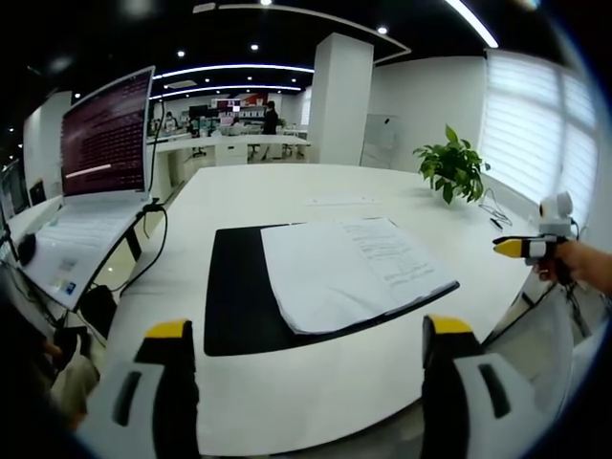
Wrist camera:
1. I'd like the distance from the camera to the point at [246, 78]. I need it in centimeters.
About 518.0cm.
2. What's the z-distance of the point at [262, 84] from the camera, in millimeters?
5499mm.
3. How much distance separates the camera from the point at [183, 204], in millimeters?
571mm or so.
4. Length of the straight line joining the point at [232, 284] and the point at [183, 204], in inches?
About 16.6in.
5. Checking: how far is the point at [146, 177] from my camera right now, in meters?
Looks like 0.254m.
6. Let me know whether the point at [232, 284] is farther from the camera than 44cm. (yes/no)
No.
